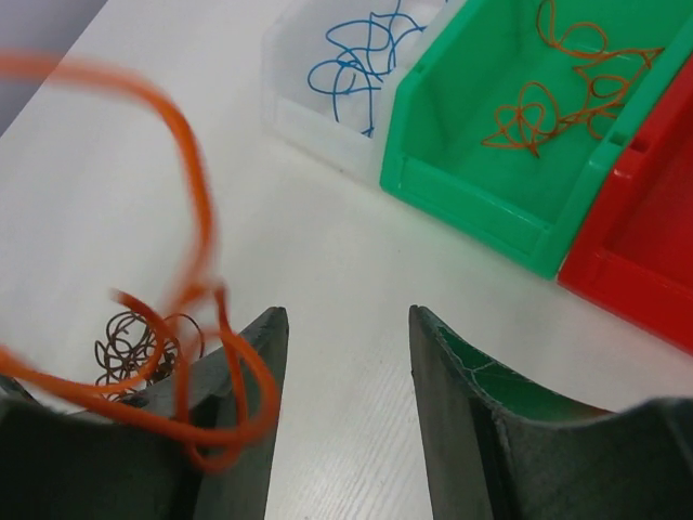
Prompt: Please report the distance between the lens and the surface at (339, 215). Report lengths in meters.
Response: roughly 0.340 m

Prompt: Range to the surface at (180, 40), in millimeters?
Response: roughly 494 mm

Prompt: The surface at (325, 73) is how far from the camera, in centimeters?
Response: roughly 37.1 cm

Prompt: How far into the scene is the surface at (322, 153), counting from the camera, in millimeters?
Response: roughly 335 mm

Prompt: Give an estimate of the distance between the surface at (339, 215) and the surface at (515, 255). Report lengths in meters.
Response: roughly 0.133 m

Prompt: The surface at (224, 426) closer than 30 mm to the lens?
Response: no

